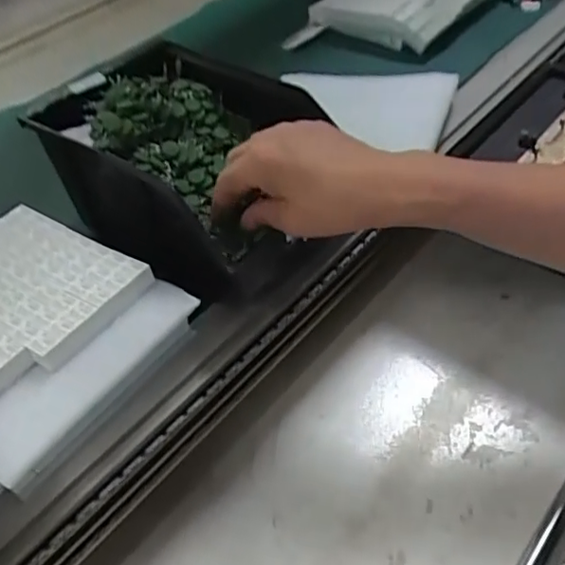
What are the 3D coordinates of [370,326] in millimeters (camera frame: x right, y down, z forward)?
(85, 43, 572)

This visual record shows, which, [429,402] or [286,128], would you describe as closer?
[286,128]

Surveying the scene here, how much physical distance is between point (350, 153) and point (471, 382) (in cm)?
26.3

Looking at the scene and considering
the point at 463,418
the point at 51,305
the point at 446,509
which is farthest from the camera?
the point at 463,418

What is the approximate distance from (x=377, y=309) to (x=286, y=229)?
0.694ft

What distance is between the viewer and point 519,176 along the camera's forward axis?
0.364m

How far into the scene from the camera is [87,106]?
48.7cm

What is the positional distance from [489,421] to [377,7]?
1.714 feet

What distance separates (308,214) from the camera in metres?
0.374

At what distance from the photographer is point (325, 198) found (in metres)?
0.363

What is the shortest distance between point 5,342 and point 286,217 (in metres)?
0.195

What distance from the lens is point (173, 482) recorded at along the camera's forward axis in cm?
48.2

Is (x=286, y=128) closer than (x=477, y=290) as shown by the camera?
Yes

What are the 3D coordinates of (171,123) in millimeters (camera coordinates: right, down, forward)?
(-93, -133, 494)

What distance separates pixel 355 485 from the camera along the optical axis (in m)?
0.465

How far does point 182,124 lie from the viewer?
497 mm

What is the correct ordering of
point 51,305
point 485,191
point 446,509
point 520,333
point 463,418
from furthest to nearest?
point 520,333, point 463,418, point 446,509, point 51,305, point 485,191

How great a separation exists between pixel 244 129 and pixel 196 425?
251 mm

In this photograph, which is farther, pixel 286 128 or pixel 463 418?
pixel 463 418

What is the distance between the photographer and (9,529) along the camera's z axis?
1.146 ft

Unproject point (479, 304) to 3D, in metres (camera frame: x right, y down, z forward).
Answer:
(0.193, 0.022, 0.579)

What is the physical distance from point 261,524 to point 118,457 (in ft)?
0.423

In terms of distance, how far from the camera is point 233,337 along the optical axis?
0.437 m
